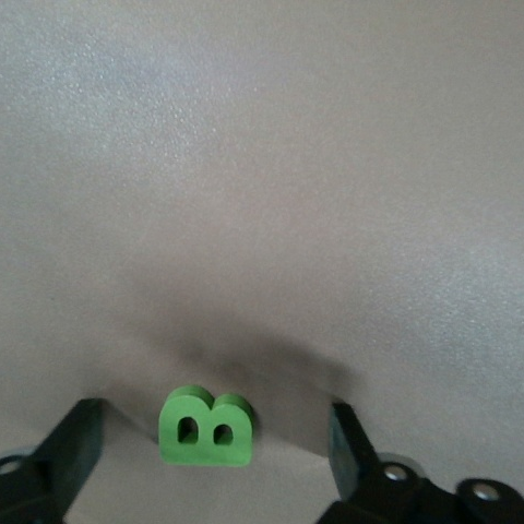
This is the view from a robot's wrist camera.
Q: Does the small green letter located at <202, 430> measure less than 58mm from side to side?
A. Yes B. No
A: A. Yes
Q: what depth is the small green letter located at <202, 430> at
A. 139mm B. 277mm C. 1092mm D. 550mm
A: A. 139mm
